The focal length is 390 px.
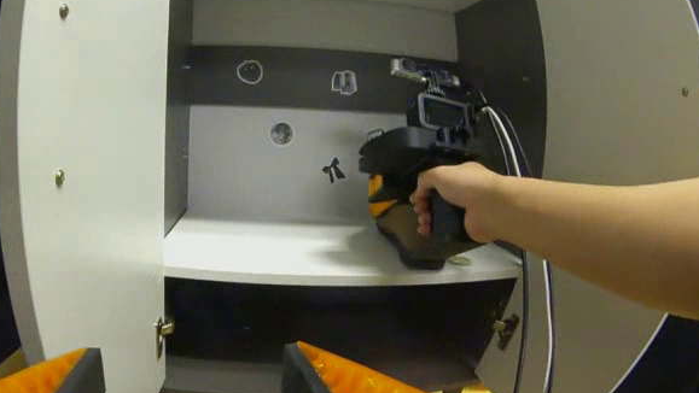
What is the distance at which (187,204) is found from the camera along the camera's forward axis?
63.1 cm

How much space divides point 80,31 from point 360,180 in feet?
1.894

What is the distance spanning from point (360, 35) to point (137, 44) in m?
0.485

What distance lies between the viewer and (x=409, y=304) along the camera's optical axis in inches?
29.53

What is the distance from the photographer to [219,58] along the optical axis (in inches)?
23.33

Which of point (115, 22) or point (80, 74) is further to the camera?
point (115, 22)

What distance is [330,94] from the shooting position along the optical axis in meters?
0.658

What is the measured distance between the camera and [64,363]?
104 millimetres

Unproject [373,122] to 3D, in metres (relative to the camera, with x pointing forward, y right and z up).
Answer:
(0.689, 0.048, 0.147)

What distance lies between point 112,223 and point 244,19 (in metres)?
0.518

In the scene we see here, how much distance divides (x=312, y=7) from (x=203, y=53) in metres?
0.220

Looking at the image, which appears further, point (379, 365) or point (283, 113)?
point (283, 113)

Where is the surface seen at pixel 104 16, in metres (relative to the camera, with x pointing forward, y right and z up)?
(0.181, -0.144, 0.132)

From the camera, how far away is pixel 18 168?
115 millimetres

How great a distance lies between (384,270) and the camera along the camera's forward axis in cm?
46.1

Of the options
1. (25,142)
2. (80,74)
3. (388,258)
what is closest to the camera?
(25,142)

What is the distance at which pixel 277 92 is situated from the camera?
0.632 meters

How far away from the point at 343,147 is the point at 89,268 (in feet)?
1.744

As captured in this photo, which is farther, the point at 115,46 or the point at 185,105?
the point at 185,105

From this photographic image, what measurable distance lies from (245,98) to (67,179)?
49.5 centimetres

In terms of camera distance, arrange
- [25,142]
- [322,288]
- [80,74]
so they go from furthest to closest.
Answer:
[322,288] > [80,74] > [25,142]

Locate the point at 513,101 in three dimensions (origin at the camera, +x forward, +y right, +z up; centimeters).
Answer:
(53.3, 26.1, 14.6)

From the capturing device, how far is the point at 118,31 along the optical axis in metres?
0.207
